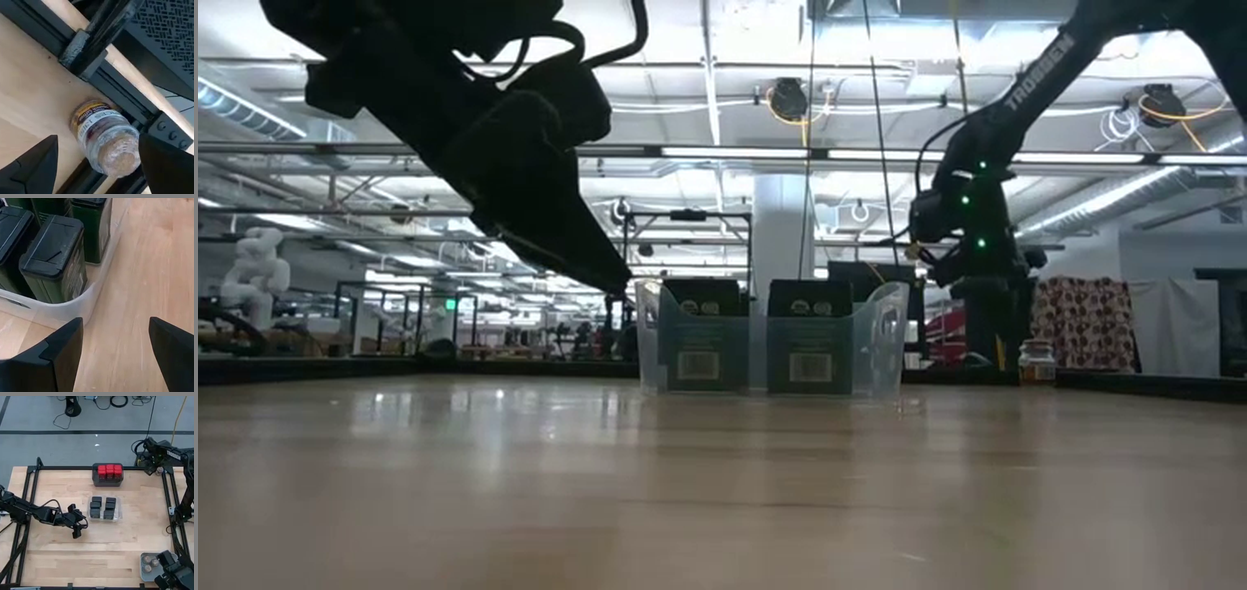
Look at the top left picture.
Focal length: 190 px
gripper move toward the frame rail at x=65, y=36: left: 1.9cm / up: 5.5cm / forward: 3.5cm
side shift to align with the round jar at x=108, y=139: right: 1.0cm
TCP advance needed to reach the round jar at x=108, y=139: 1.7cm
